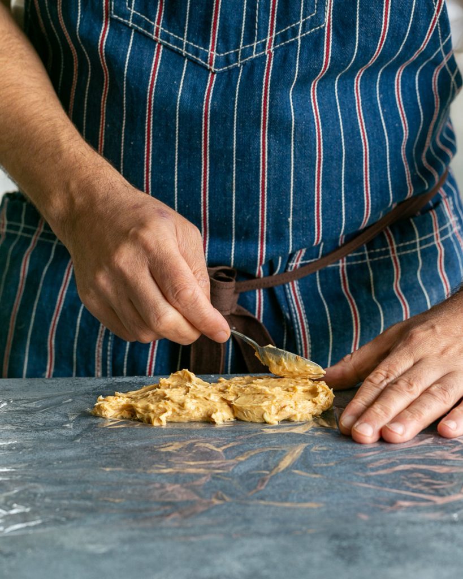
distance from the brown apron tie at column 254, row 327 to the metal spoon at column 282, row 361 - 93 millimeters
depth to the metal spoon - 839 millimeters
